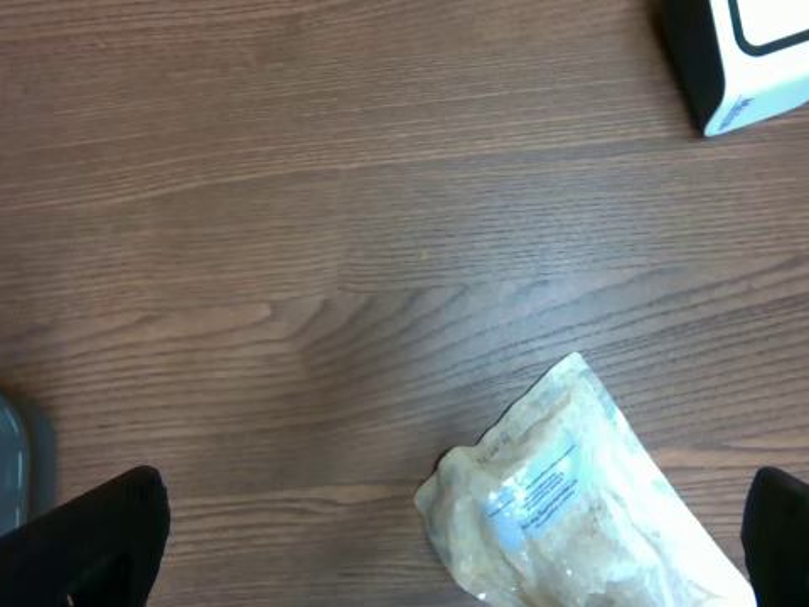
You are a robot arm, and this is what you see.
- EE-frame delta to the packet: 3 in right, 8 in down and 6 in forward.
